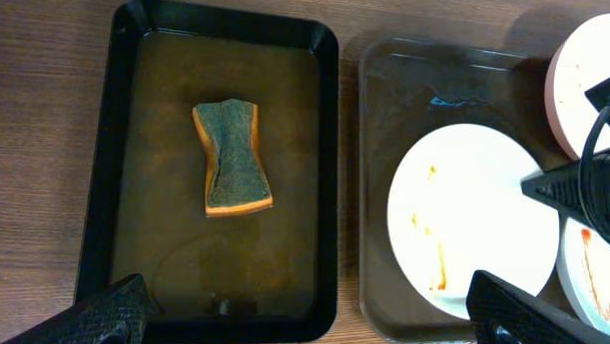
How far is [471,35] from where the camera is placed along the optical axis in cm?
37.4

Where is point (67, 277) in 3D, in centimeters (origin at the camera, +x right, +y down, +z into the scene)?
(-18.9, 8.4, 25.7)

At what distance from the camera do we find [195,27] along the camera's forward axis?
0.301 meters

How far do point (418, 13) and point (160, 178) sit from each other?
0.326 m

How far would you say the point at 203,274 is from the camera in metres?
0.274

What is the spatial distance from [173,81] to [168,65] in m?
0.016

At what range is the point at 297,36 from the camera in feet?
1.016

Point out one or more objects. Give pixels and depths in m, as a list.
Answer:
- brown tray [374,145]: 0.325 m
- sponge [233,158]: 0.270 m

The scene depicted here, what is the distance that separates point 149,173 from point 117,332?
221 mm

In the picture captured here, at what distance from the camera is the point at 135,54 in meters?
0.293

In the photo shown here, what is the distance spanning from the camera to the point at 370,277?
0.985 ft

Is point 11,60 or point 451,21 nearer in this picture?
point 11,60

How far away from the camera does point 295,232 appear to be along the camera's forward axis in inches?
11.60

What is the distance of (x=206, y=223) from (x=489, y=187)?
29.0 cm

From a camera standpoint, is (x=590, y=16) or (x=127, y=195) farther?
(x=590, y=16)

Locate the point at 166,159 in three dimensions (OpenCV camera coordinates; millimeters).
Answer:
(-121, -11, 285)

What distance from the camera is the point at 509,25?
0.388 m

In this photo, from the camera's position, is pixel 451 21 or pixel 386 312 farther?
pixel 451 21
